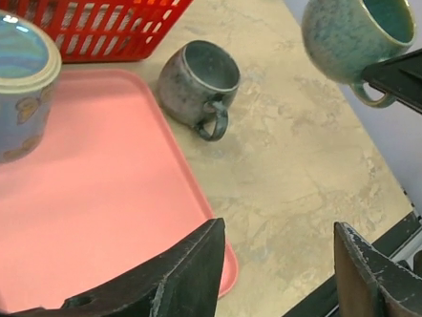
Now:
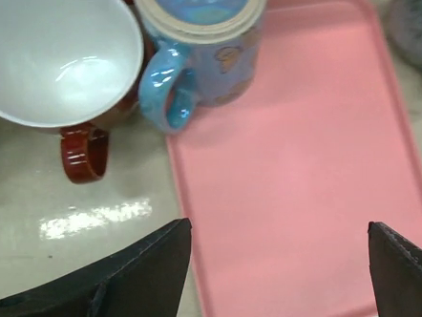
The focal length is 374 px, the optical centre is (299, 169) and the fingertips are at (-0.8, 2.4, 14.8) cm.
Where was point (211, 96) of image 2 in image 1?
[1, 151]
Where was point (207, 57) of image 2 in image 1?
[7, 106]
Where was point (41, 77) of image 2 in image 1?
out of view
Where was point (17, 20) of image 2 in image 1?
out of view
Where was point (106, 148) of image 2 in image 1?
out of view
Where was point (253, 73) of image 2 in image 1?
[44, 130]
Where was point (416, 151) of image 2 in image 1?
[197, 184]
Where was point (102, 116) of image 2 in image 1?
out of view
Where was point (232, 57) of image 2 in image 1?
[31, 109]
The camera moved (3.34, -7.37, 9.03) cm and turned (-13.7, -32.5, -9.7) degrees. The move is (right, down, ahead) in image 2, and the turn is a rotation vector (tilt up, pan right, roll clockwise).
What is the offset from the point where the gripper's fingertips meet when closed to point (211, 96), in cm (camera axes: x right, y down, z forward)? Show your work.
Match in image 1: (1, 151)
Lens distortion: too large to triangulate
Depth ≈ 30.9 cm
Right of the camera = (x - centre x) * depth / focal length = (211 - 299) * 30.9 / 374 = -7.3 cm
Down from the camera = (y - centre y) * depth / focal length = (96 - 169) * 30.9 / 374 = -6.0 cm
Offset = (right, down, depth) - fingertips = (-7.3, -6.0, 30.9) - (-0.8, 2.4, 14.8) = (-6.5, -8.4, 16.1) cm
Between the fingers? no
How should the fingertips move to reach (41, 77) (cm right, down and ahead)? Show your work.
Match in image 1: out of view, so can't triangulate
Depth ≈ 29.3 cm
Right of the camera ≈ -20.5 cm
Down from the camera ≈ -7.3 cm
Offset = (right, down, depth) - fingertips = (-20.5, -7.3, 29.3) - (-0.8, 2.4, 14.8) = (-19.7, -9.7, 14.5) cm
Between the fingers? no
